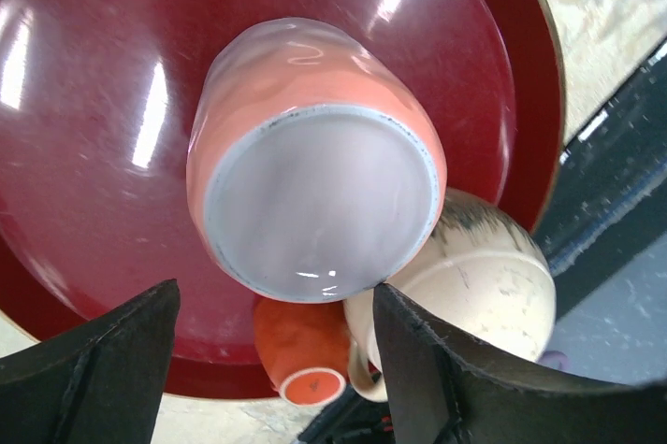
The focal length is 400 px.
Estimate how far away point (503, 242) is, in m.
0.17
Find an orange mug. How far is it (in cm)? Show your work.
Pixel: (303, 336)
Opposite edges: (258, 350), (348, 355)
Size in pixels = √((348 − 258)² + (355 − 350)²) = 90 px
Real size ≈ 5.4 cm
Depth = focal length × real size ÷ size in pixels = 400 × 5.4 ÷ 90 = 24.0 cm
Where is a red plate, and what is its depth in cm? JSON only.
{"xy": [41, 67], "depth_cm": 16.8}
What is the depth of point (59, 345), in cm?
8.7
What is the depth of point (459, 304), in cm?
16.3
